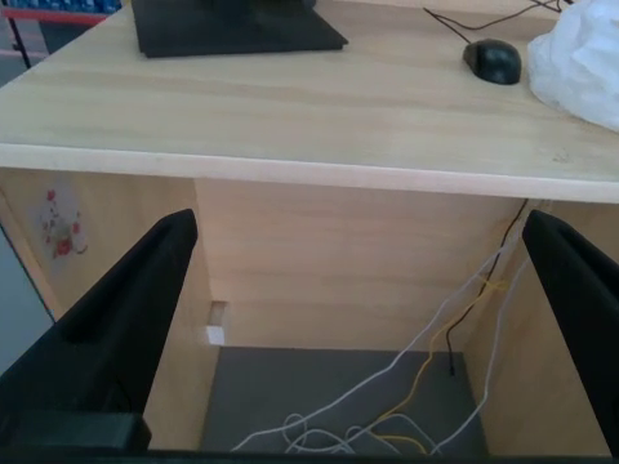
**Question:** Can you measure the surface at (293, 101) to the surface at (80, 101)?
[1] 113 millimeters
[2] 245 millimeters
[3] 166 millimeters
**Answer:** 3

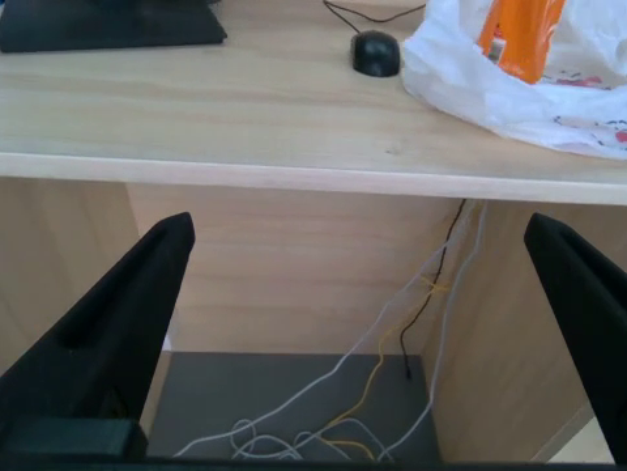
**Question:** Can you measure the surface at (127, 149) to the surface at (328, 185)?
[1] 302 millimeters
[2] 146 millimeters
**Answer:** 2

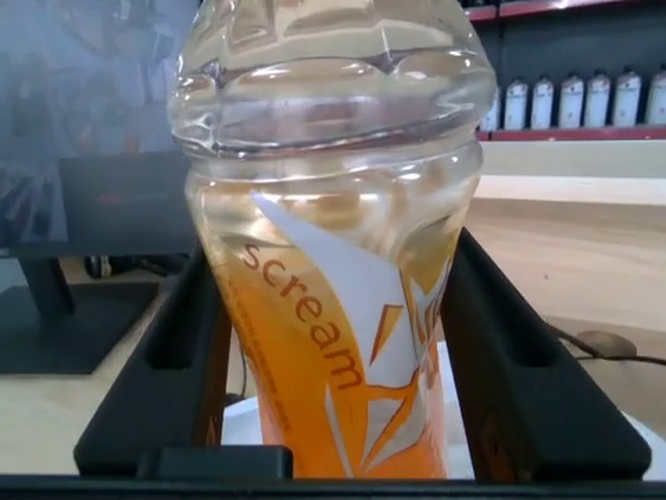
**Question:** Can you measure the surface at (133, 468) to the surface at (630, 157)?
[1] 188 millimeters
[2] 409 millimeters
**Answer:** 2

